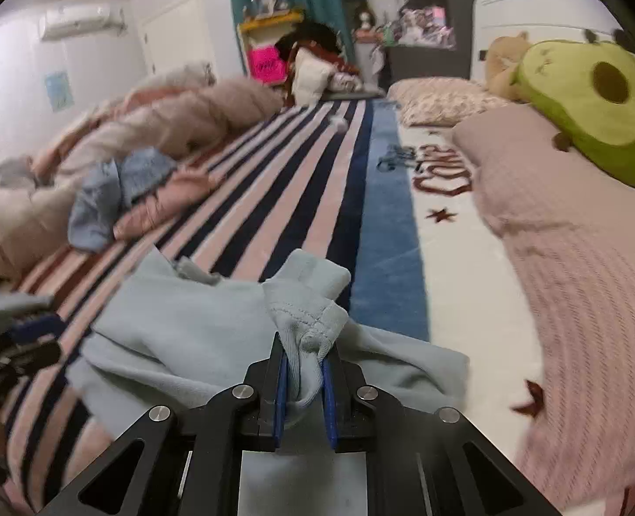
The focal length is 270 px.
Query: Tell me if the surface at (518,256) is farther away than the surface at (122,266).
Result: No
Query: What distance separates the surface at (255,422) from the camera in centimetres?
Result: 6.3
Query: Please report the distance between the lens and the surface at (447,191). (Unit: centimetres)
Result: 35.0
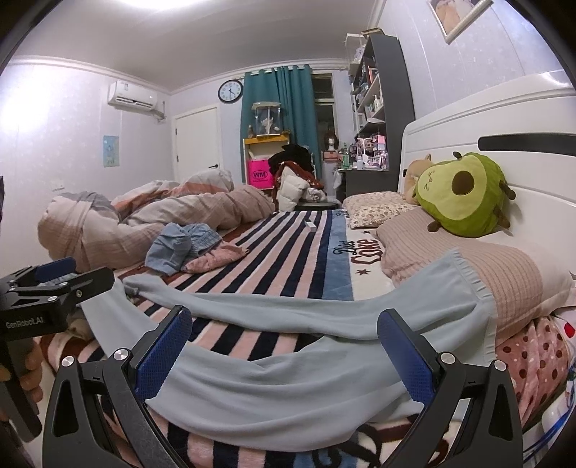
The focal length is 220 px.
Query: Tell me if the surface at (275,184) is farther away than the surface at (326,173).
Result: No
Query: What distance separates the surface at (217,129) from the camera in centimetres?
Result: 301.1
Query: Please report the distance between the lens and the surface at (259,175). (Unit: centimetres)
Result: 285.6
